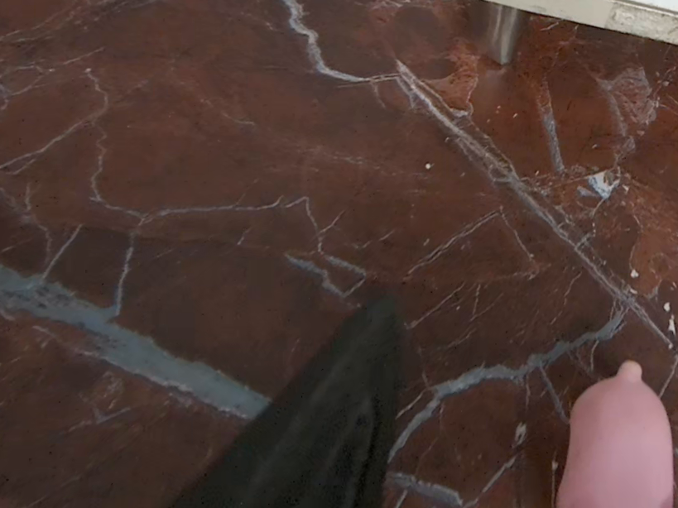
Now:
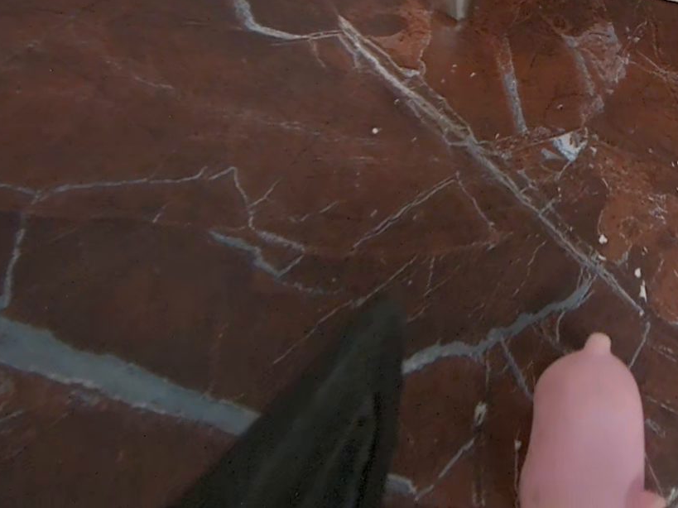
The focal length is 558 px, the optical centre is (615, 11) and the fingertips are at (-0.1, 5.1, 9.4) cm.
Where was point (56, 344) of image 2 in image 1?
[157, 350]
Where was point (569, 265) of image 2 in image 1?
[602, 297]
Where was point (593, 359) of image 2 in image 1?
[624, 385]
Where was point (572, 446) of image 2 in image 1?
[605, 467]
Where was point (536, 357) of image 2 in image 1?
[572, 383]
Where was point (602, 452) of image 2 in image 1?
[633, 474]
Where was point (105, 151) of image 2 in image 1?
[199, 180]
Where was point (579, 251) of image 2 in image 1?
[612, 285]
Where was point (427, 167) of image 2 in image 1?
[474, 201]
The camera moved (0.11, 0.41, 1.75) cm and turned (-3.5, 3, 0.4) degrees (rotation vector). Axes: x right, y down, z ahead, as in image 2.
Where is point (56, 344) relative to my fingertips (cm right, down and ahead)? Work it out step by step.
In image 1: (157, 350)
Lens distortion: small
Without the rotation = (157, 350) rotated by (3.5, -3, -0.4) degrees = (126, 322)
Shift in x = 126 - 56 = 70 px
Pixels from centre = 126 - 615 = -489 px
Depth = (focal length · move right - pixels from centre · move ahead) / shift = (558 · 0.11 - (-489) · 1.75) / 70 = (61.38 - (-855.75)) / 70 = 917.13 / 70 = 13.1 cm
Right of the camera ≈ -13.2 cm
Down from the camera ≈ 7.3 cm
From the fingertips = (right, down, depth) - fingertips = (-13.2, 7.3, 13.1) - (-0.1, 5.1, 9.4) = (-13.1, 2.2, 3.7) cm
Would the fingertips close on that exact spot? no
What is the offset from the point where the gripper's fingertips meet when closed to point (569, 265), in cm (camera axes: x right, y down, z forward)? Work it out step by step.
In image 1: (602, 297)
Lens distortion: small
Without the rotation = (602, 297) rotated by (3.5, -3, -0.4) degrees = (575, 256)
Shift in y = 256 - 265 = -9 px, too small to triangulate
Depth ≈ 18.3 cm
Right of the camera ≈ -1.5 cm
Down from the camera ≈ 7.8 cm
From the fingertips = (right, down, depth) - fingertips = (-1.5, 7.8, 18.3) - (-0.1, 5.1, 9.4) = (-1.4, 2.7, 8.9) cm
Would the fingertips close on that exact spot? no
